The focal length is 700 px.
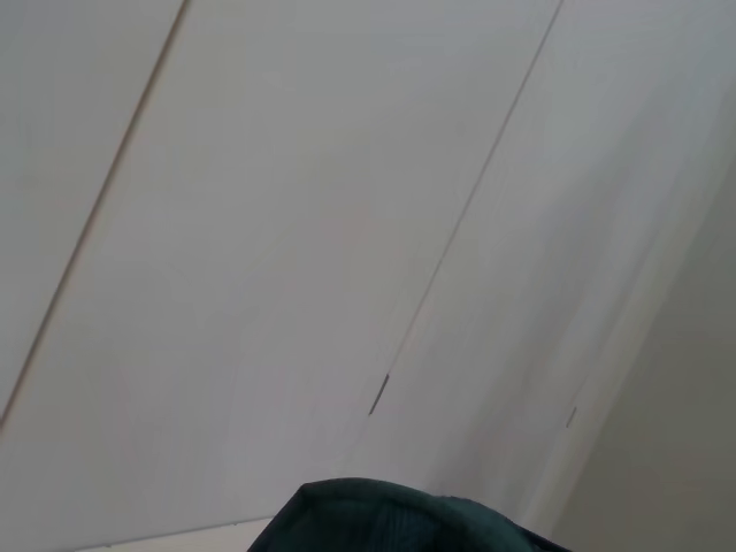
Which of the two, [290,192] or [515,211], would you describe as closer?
[290,192]

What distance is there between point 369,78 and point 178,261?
18.0 cm

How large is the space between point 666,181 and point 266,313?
0.883 meters

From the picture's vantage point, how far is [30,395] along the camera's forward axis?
0.360 metres

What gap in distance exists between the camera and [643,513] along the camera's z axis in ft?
4.806

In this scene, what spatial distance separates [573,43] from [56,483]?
588 mm

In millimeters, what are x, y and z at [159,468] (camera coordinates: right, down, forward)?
(-131, 124, 459)

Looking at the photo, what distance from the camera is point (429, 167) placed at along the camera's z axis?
1.878 ft

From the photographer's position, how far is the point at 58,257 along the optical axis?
34.2 centimetres

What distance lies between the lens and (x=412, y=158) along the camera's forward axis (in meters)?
0.548

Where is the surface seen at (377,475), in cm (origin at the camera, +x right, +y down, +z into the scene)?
(1.8, 20.2, 72.2)

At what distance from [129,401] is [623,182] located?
2.557 ft

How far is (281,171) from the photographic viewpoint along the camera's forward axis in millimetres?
439

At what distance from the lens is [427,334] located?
685 mm

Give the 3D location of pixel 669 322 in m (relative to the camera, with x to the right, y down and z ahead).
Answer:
(0.657, 0.093, 1.503)

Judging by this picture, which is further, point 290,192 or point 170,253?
point 290,192

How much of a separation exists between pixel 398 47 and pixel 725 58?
878 millimetres

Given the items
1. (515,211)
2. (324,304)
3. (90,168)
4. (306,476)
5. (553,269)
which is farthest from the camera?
(553,269)

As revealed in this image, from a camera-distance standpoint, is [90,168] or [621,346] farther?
[621,346]

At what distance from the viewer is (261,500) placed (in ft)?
1.871

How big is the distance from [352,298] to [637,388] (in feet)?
3.767

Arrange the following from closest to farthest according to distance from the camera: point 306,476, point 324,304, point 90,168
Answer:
1. point 90,168
2. point 324,304
3. point 306,476

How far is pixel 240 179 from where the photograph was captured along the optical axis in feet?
1.362
